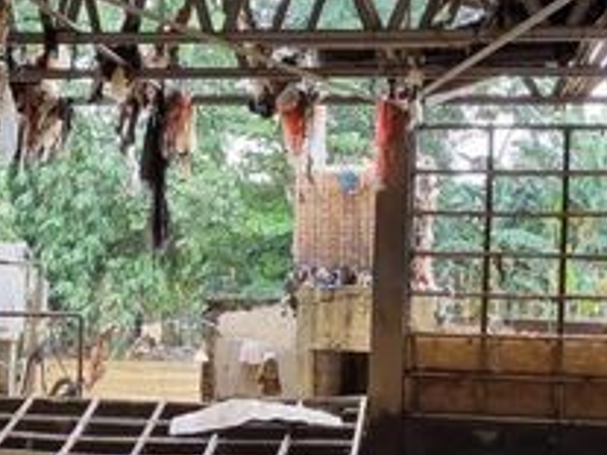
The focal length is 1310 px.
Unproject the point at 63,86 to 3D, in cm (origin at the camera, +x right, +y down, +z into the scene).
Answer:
(-238, -138, 1306)

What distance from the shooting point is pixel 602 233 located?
71.4 feet

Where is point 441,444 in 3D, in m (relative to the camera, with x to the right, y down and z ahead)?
(1.41, 2.22, 13.38)

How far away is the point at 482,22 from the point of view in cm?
1031

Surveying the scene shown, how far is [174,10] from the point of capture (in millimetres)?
12052

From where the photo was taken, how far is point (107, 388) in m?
21.9

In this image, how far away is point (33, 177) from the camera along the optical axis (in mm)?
25390

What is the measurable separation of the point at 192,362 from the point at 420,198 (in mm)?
10528

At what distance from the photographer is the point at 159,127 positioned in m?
11.7

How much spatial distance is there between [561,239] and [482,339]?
128 cm

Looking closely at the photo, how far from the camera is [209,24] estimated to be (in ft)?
35.0

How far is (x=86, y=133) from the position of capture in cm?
2535

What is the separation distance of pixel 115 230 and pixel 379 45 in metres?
15.5

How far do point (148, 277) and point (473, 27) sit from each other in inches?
630

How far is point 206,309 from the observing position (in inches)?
893

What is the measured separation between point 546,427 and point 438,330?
1.52m

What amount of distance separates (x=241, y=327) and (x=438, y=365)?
686cm

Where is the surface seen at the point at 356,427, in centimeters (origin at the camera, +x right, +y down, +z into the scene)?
(53, 203, 1328)
